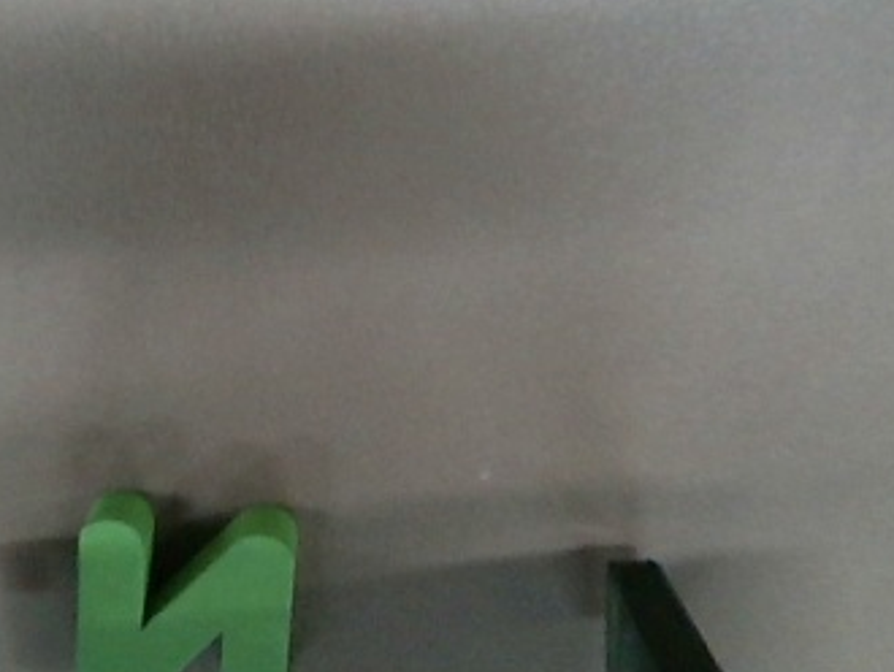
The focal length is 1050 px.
| lateral gap to the small green letter at [234, 592] | Left by 0.3 inches. |
| viewer distance to the small green letter at [234, 592] | 5.6 inches. |
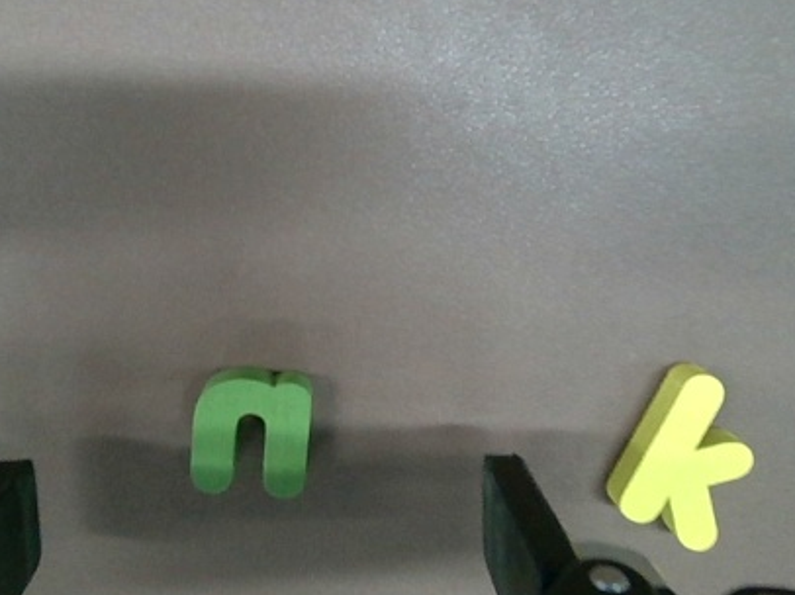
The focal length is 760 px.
| viewer distance to the small green letter at [239, 392] | 5.9 inches. |
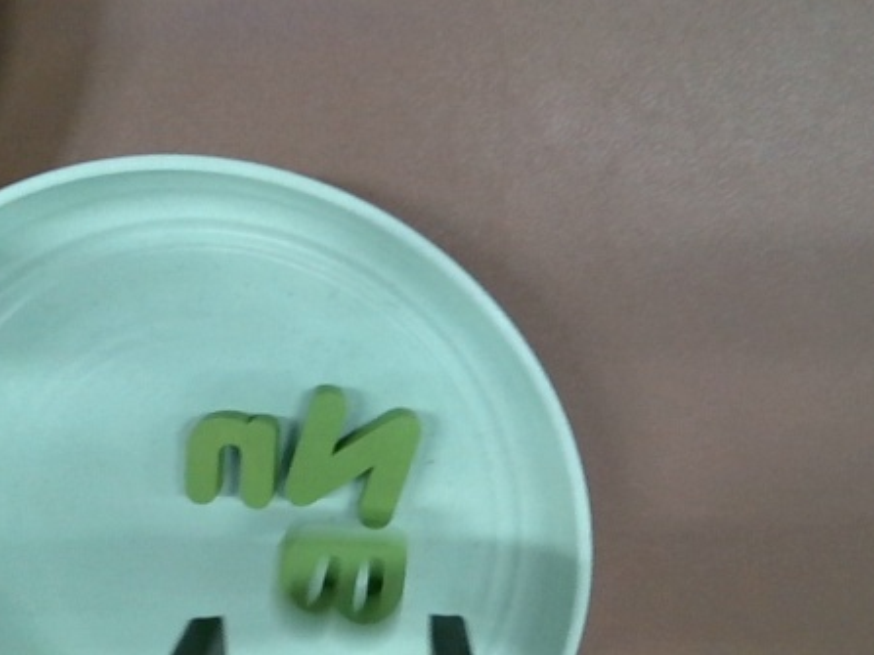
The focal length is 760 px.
| viewer distance to the small green letter at [347, 569] | 8.1 inches. |
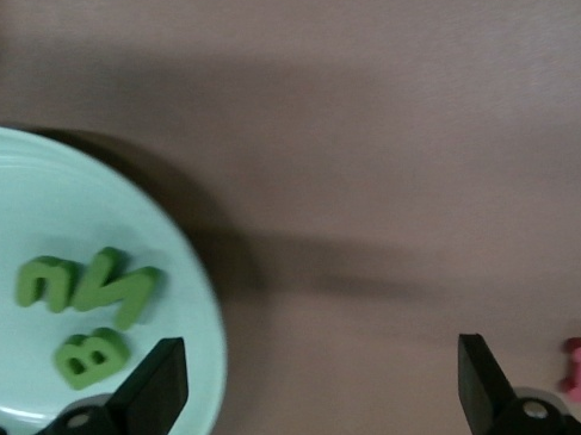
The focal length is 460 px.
| viewer distance to the small green letter at [53, 274] | 8.3 inches. |
